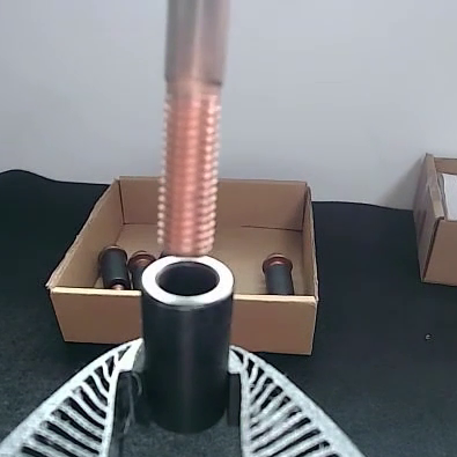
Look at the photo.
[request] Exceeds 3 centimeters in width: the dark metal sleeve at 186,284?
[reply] No.
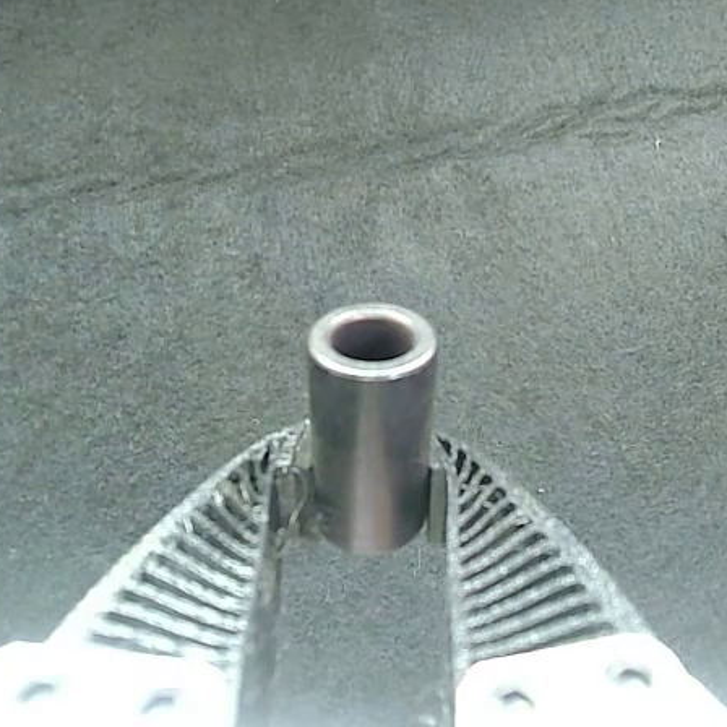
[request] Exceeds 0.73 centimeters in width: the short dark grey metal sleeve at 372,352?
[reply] Yes.
